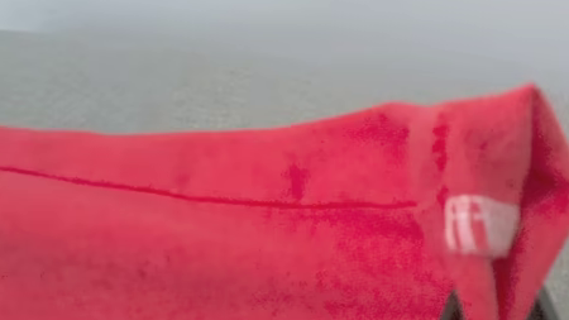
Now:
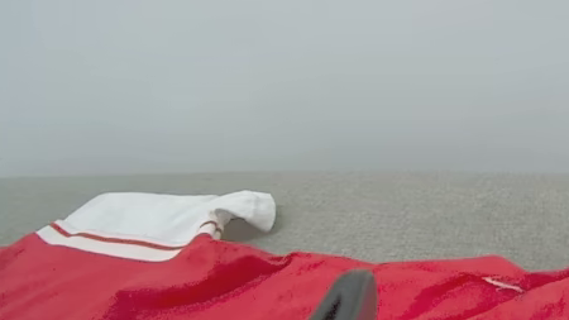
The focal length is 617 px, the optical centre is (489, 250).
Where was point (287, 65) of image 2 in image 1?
out of view
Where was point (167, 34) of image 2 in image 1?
out of view
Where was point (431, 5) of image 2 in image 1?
out of view
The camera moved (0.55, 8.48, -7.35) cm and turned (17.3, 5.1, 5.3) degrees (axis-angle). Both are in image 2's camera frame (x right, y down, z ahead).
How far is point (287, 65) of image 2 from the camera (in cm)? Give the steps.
Match in image 1: out of view, so can't triangulate
Depth ≈ 62.7 cm
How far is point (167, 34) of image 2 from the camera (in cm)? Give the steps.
Match in image 1: out of view, so can't triangulate
Depth ≈ 63.2 cm
